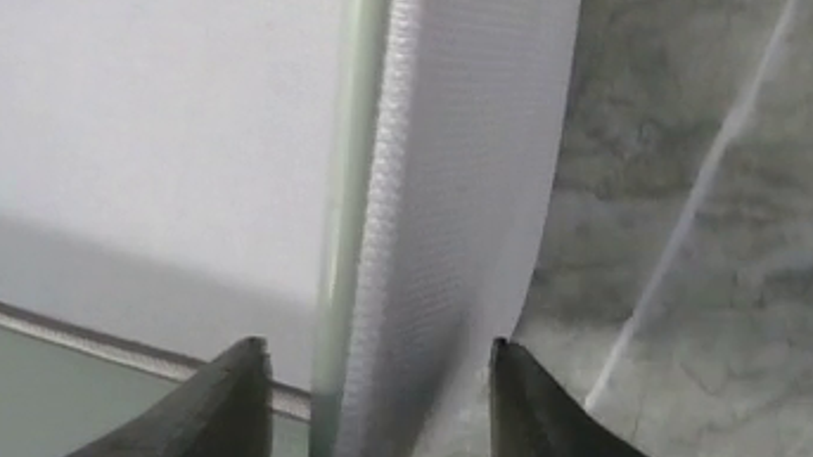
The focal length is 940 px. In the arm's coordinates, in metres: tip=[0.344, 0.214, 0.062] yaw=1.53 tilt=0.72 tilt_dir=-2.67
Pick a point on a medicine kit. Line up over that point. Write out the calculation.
Medicine kit: pixel (456, 39)
Where the gripper would land: (476, 284)
Gap right in the image ≈ 0.020 m (as if seen from straight overhead; perspective puts the point's pixel left of the landing spot)
Gap up in the image ≈ 0.051 m
Image right, in the arm's axes = (cos(yaw), sin(yaw)) = (cos(1.53), sin(1.53)) = (0.041, 0.999)
Image up, in the arm's axes = (-sin(yaw), cos(yaw)) = (-0.999, 0.041)
Move = gap right * image right + gap up * image up = 0.020 * (0.041, 0.999) + 0.051 * (-0.999, 0.041) = (-0.050, 0.022) m
Goal = tip + move = (0.344, 0.214) + (-0.050, 0.022) = (0.294, 0.236) m
Distance to move = sqrt((-0.050)^2 + 0.022^2) = 0.055 m
Already lined up (within 0.02 m)? 0.055 >= 0.02, so no
